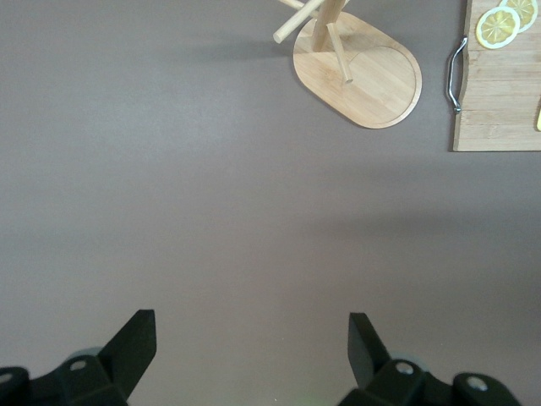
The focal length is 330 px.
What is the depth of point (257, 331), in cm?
62.8
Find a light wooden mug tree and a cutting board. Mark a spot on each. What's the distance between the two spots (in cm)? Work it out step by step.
Light wooden mug tree: pixel (363, 74), depth ≈ 52.6 cm
Cutting board: pixel (500, 92), depth ≈ 51.7 cm
Gap across the image ≈ 21.9 cm
Depth gap = 52.6 − 51.7 = 0.9 cm
Straight-line distance = √(gap across the image² + depth gap²) = √(21.9² + 0.9²) = 21.9 cm
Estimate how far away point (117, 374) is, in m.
0.116
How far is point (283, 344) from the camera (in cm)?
63.2
